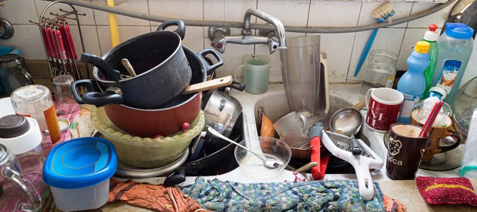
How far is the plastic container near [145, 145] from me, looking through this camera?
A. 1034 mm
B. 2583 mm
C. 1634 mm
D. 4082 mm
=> A. 1034 mm
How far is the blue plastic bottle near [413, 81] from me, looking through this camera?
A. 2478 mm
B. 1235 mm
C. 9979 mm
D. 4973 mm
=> B. 1235 mm
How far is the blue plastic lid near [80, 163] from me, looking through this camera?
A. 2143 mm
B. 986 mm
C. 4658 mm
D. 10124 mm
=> B. 986 mm
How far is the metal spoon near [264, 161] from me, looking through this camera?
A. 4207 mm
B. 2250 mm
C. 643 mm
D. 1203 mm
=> D. 1203 mm
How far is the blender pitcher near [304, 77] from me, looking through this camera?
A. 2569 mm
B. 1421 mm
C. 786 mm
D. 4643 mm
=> B. 1421 mm
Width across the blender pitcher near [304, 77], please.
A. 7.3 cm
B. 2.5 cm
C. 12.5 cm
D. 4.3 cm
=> C. 12.5 cm
